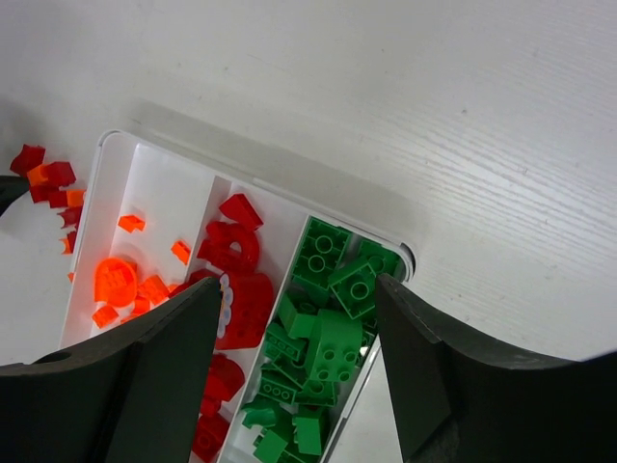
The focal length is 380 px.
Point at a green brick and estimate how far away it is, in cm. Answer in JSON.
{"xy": [352, 282], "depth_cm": 26.7}
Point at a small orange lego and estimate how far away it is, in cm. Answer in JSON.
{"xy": [129, 222], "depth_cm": 33.8}
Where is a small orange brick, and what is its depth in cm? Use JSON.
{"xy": [106, 313], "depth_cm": 36.5}
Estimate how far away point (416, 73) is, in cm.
28.0
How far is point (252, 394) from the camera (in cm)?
32.7
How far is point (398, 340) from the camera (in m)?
0.108
